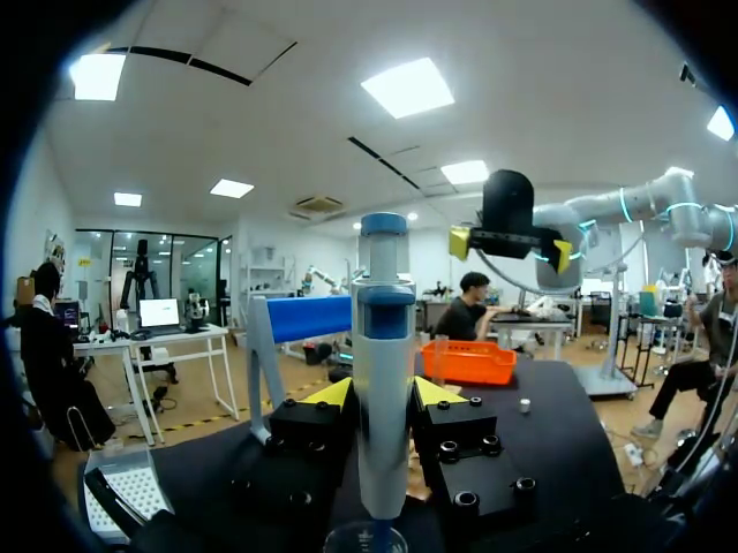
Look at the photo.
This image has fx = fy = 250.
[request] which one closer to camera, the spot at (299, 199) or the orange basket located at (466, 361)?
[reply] The orange basket located at (466, 361)
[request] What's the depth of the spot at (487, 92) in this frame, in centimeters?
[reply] 143.4 centimeters
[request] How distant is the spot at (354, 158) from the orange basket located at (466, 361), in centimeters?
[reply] 283.0 centimeters
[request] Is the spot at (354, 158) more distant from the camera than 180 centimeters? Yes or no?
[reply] Yes
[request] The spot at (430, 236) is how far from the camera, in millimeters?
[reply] 5789 millimeters
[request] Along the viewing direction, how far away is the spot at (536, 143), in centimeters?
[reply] 202.1 centimeters
